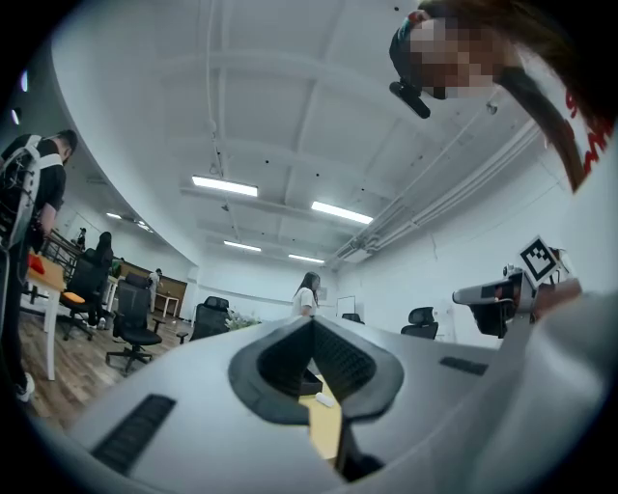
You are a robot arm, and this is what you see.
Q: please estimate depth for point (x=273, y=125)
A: Its depth is about 200 centimetres.
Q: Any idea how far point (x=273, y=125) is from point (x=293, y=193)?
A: The distance is about 153 centimetres.
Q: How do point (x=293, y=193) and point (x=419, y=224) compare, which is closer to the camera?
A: point (x=419, y=224)
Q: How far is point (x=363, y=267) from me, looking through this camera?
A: Close to 467 centimetres.
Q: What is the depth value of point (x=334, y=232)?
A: About 443 centimetres from the camera.
